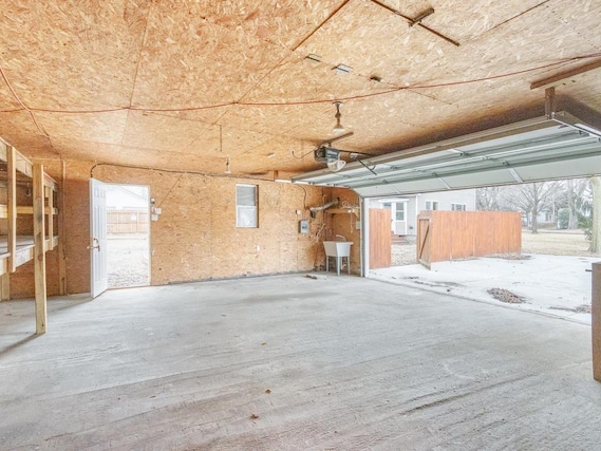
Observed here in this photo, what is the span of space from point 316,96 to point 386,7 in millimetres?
1242

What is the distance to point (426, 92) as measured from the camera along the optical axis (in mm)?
2751

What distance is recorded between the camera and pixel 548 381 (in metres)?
2.48

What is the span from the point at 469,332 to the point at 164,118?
440 cm

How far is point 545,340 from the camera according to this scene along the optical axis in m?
3.37

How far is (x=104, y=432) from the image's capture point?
1.92 metres

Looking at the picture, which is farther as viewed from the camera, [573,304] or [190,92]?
[573,304]

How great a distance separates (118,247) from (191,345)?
12.1m

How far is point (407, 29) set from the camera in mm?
1851

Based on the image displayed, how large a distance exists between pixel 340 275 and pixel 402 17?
22.2ft

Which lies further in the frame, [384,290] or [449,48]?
[384,290]

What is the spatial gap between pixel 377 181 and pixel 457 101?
12.4 feet

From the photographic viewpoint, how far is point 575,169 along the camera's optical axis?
409cm

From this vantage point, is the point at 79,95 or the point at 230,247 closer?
the point at 79,95

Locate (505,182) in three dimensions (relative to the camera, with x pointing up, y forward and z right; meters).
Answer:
(0.71, 4.93, 3.37)

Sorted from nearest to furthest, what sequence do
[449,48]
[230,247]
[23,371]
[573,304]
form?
1. [449,48]
2. [23,371]
3. [573,304]
4. [230,247]

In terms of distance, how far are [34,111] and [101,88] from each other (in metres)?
1.20

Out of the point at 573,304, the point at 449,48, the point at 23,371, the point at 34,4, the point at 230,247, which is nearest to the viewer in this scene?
the point at 34,4

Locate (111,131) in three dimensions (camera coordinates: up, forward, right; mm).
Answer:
(1205, 3942, -2421)

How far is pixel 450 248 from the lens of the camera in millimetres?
10971

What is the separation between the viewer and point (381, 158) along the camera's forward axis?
472 cm

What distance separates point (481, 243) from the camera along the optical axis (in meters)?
12.1

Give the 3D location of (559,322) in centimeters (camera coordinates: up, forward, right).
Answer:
(-130, 400, 347)
